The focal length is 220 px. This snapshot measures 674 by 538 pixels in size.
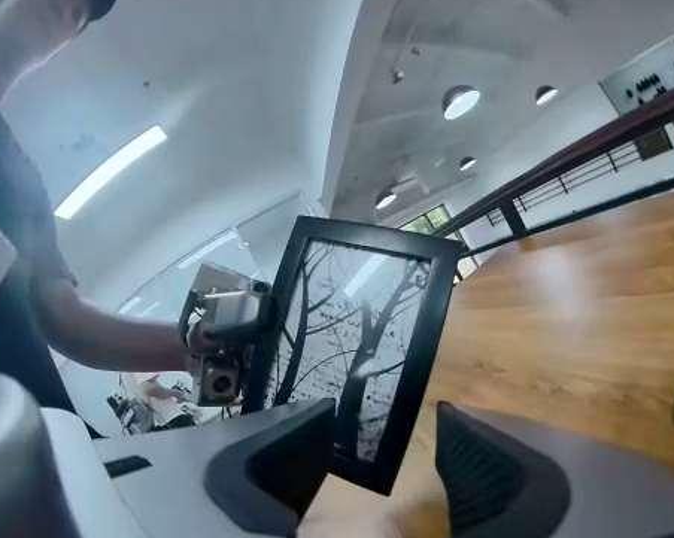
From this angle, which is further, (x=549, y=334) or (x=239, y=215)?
(x=239, y=215)

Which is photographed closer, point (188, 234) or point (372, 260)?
point (372, 260)

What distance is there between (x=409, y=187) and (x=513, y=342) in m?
5.527

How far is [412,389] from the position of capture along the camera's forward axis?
10.0 centimetres

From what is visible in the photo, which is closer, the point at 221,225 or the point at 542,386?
the point at 542,386

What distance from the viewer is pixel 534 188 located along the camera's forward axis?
653mm

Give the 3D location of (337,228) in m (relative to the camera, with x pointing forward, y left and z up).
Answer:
(0.145, 0.000, 0.026)

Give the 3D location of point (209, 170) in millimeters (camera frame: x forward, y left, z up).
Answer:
(2629, 1595, 1216)

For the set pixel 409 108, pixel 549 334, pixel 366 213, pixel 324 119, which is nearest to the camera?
pixel 549 334

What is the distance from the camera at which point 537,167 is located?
595mm

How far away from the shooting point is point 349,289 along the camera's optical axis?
13.1cm

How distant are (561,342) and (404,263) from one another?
267 millimetres

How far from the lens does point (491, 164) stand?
498.1cm

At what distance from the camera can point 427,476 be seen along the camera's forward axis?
0.511 feet

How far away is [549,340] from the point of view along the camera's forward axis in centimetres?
20.6

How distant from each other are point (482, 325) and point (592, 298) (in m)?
0.204

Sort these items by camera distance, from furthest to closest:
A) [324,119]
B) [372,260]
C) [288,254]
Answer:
[324,119] > [288,254] > [372,260]

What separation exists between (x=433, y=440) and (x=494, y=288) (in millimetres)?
428

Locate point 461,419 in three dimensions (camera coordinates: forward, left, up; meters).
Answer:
(0.063, -0.044, -0.056)

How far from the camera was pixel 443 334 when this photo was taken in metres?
0.441

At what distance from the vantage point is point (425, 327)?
107mm

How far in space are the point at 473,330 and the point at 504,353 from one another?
0.125 m

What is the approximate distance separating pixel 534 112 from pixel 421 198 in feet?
11.203
